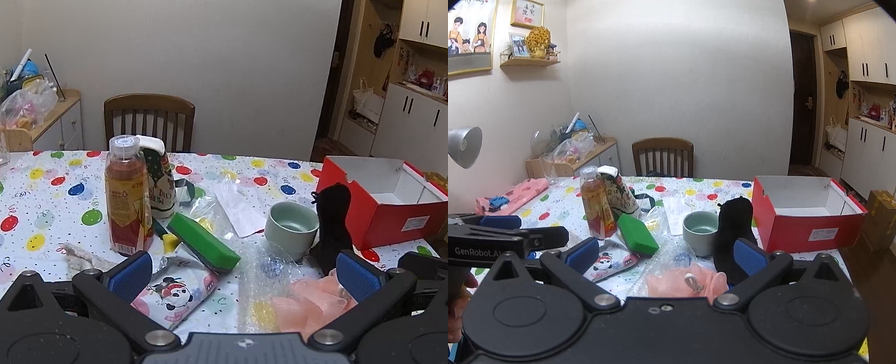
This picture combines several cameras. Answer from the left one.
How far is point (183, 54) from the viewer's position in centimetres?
121.2

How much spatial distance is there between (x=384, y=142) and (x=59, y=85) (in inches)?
101.62

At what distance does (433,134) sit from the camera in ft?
5.837

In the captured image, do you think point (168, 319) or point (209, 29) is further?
point (209, 29)

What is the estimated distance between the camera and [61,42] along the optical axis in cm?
105.4

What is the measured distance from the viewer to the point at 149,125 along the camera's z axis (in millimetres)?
1333

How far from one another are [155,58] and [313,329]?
123.8 cm

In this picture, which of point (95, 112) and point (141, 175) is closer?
point (141, 175)

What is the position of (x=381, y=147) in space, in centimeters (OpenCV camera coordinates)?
(148.0, -33.7, 240.9)

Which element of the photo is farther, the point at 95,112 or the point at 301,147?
the point at 301,147

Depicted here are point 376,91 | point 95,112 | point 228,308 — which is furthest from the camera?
point 376,91

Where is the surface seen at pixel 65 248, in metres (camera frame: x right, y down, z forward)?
(-0.243, 0.100, 0.383)

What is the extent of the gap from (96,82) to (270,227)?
1137 mm

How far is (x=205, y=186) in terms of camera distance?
641 mm

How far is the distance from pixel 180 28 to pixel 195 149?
1.982 feet

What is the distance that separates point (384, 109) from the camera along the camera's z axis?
232.8 cm

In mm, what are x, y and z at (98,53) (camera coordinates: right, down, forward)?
(-580, -580, 1125)

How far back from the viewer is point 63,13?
98.9 centimetres

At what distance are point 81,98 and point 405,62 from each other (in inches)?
105.44

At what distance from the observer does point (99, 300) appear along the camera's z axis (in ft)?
0.241

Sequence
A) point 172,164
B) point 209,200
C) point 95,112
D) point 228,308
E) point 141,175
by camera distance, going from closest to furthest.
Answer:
point 228,308 < point 141,175 < point 209,200 < point 172,164 < point 95,112

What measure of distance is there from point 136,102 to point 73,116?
300 millimetres

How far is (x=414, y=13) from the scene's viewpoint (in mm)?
1765
